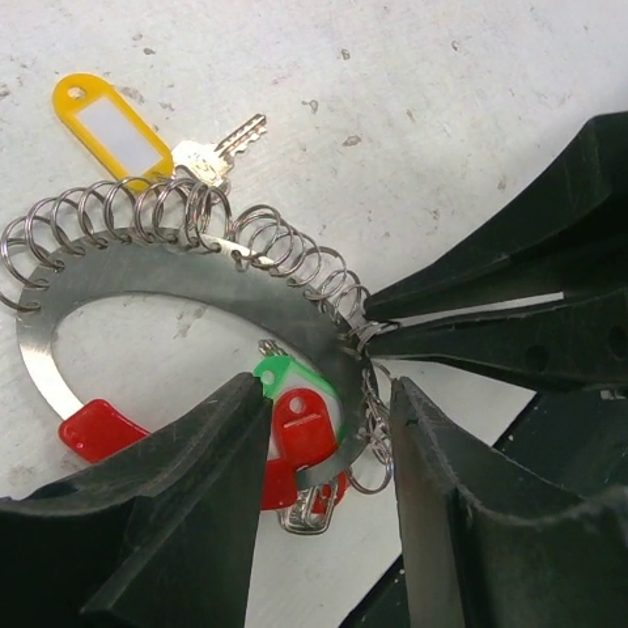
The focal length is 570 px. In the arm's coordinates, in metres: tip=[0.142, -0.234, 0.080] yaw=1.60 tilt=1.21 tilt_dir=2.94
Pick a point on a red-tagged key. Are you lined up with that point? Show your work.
Red-tagged key: pixel (100, 432)
Where the gripper would land if lowered vertically: (230, 407)
Offset right in the picture ~ -0.044 m
Offset up in the picture ~ -0.012 m
Picture right, in the arm's axes = (cos(yaw), sin(yaw)) = (cos(1.60), sin(1.60)) = (-0.029, 1.000)
Picture up, in the arm's axes = (-sin(yaw), cos(yaw)) = (-1.000, -0.029)
Move = offset right * picture right + offset up * picture up = -0.044 * (-0.029, 1.000) + (-0.012) * (-1.000, -0.029) = (0.013, -0.044) m
Target = tip + move = (0.142, -0.234) + (0.013, -0.044) = (0.155, -0.278) m
Distance to move = sqrt(0.013**2 + (-0.044)**2) = 0.046 m
Lined up (within 0.02 m)? 0.046 >= 0.02, so no
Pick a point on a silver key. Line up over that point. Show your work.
Silver key: pixel (207, 157)
Where the gripper would land if lowered vertically: (230, 407)
Offset right in the picture ~ -0.017 m
Offset up in the picture ~ 0.095 m
Picture right, in the arm's axes = (cos(yaw), sin(yaw)) = (cos(1.60), sin(1.60)) = (-0.029, 1.000)
Picture up, in the arm's axes = (-sin(yaw), cos(yaw)) = (-1.000, -0.029)
Move = offset right * picture right + offset up * picture up = -0.017 * (-0.029, 1.000) + 0.095 * (-1.000, -0.029) = (-0.095, -0.020) m
Target = tip + move = (0.142, -0.234) + (-0.095, -0.020) = (0.047, -0.254) m
Distance to move = sqrt((-0.095)**2 + (-0.020)**2) = 0.097 m
Lined up to begin with (within 0.02 m)? 0.097 >= 0.02, so no
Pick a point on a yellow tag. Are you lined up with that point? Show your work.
Yellow tag: pixel (96, 111)
Where the gripper would land if lowered vertically: (230, 407)
Offset right in the picture ~ -0.058 m
Offset up in the picture ~ 0.100 m
Picture right, in the arm's axes = (cos(yaw), sin(yaw)) = (cos(1.60), sin(1.60)) = (-0.029, 1.000)
Picture up, in the arm's axes = (-sin(yaw), cos(yaw)) = (-1.000, -0.029)
Move = offset right * picture right + offset up * picture up = -0.058 * (-0.029, 1.000) + 0.100 * (-1.000, -0.029) = (-0.098, -0.061) m
Target = tip + move = (0.142, -0.234) + (-0.098, -0.061) = (0.044, -0.295) m
Distance to move = sqrt((-0.098)**2 + (-0.061)**2) = 0.115 m
Lined up (within 0.02 m)? 0.115 >= 0.02, so no
